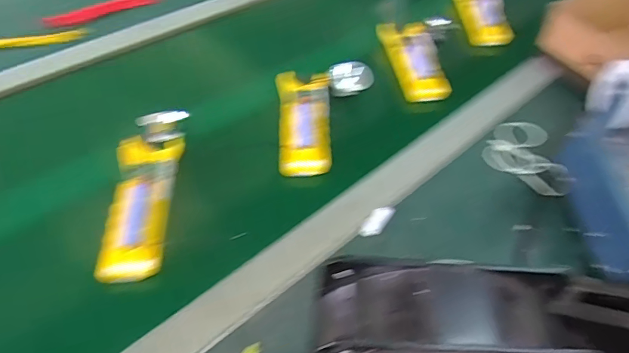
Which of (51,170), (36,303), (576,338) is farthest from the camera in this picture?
(51,170)

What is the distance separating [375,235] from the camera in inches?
17.04

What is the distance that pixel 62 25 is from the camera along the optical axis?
660 mm

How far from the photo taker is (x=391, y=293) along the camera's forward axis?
0.24 metres

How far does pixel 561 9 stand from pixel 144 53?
0.63 meters

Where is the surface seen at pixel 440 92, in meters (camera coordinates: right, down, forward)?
(0.168, -0.111, 0.582)

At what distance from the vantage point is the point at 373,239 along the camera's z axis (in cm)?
43.1

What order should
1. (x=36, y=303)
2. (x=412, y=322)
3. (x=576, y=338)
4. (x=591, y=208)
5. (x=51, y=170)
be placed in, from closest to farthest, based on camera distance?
(x=412, y=322)
(x=576, y=338)
(x=591, y=208)
(x=36, y=303)
(x=51, y=170)

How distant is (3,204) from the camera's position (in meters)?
0.57

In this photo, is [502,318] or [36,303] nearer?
[502,318]

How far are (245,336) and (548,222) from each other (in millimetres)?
325

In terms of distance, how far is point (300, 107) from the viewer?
531 mm

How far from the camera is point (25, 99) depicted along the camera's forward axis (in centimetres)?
60.6

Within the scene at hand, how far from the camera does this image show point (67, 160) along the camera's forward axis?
2.084 feet

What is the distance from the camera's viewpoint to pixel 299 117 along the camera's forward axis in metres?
0.52

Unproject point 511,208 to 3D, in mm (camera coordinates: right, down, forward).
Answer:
(211, 34, 469)

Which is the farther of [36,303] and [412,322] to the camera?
[36,303]

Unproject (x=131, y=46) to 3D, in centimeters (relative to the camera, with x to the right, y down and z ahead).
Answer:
(-28.9, -20.6, 69.1)

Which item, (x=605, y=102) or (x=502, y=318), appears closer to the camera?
(x=502, y=318)

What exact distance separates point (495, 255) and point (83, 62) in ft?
2.04

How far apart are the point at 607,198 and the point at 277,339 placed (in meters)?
0.33

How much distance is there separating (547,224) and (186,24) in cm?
60.8

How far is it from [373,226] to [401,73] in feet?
0.87
